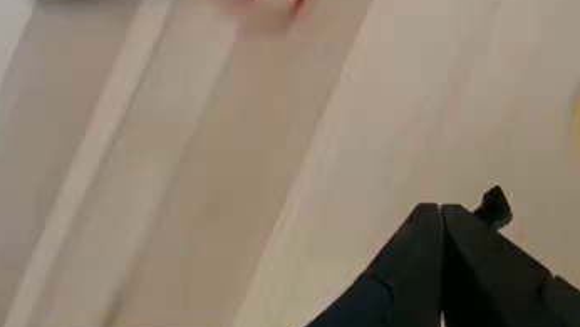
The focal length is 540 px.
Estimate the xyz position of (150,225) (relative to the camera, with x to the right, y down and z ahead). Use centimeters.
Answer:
(-5.7, 2.6, 24.1)

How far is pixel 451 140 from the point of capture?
0.677 feet

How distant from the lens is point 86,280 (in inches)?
9.81

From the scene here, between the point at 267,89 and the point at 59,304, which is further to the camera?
the point at 59,304

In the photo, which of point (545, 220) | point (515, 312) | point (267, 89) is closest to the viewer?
point (515, 312)

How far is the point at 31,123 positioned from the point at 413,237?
217 millimetres

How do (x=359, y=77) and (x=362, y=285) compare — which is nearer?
(x=362, y=285)

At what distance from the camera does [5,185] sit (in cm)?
26.0

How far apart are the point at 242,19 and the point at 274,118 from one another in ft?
0.144

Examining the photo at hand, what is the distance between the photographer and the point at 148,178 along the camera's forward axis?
241 mm

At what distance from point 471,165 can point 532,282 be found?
0.143 metres

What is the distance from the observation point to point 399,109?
21.2cm

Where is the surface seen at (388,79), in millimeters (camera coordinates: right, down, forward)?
(40, -34, 213)

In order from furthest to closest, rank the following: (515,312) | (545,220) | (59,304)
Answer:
(59,304), (545,220), (515,312)

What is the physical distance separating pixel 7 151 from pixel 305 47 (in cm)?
14.1

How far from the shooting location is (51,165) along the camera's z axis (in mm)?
254

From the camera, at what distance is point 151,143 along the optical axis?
241mm

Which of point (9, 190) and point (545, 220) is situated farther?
point (9, 190)

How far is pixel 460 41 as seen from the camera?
205mm

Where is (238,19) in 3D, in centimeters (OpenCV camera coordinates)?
(-2.1, -6.0, 23.0)

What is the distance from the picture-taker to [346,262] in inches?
8.60

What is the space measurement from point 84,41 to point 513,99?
0.184 m

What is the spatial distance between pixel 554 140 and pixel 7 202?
0.767ft
